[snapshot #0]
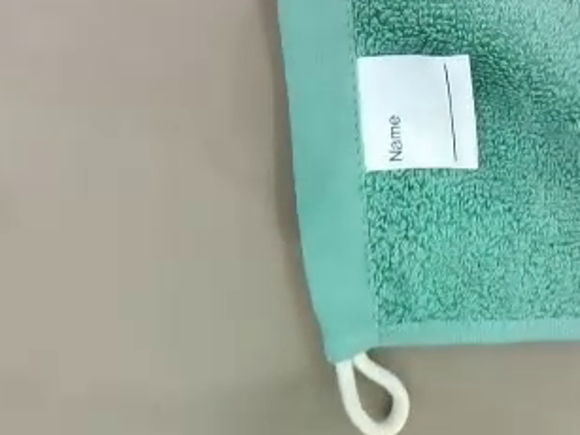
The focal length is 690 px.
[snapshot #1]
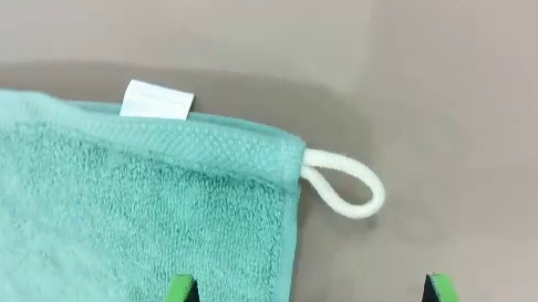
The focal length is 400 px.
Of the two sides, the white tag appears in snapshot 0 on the right.
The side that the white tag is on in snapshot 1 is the left.
